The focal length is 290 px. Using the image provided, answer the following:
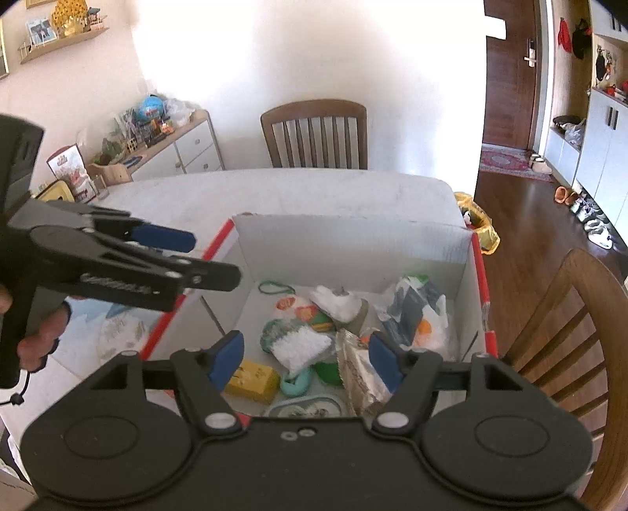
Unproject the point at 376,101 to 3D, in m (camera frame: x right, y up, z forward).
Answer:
(0.283, 0.701, 1.062)

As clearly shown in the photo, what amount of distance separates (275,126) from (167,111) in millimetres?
572

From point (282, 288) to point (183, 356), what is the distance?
0.303m

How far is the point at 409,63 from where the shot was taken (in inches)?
35.46

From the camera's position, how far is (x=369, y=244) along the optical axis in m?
0.314

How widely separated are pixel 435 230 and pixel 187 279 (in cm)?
23.6

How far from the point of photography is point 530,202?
5.436 feet

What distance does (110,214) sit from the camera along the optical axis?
188 millimetres

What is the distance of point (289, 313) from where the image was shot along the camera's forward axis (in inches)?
11.98

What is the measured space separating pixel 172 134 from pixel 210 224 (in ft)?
2.917

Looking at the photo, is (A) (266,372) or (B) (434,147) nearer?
(A) (266,372)

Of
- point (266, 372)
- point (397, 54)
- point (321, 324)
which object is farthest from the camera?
point (397, 54)

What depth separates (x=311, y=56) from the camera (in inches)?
38.33

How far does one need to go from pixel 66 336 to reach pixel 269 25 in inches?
50.11

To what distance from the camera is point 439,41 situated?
793 millimetres

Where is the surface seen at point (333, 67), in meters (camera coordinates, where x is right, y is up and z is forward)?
(0.100, 0.826, 0.996)

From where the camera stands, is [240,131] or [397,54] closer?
[397,54]

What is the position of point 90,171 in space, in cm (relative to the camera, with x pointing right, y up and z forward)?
(-85.6, 37.9, 86.5)

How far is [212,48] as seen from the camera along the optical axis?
1.002 m

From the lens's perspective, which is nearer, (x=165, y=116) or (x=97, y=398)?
(x=97, y=398)

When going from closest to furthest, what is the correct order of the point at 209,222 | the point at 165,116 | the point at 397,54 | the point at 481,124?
the point at 209,222 < the point at 397,54 < the point at 481,124 < the point at 165,116

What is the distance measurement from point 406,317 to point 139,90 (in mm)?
1632

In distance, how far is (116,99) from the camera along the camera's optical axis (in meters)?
1.015
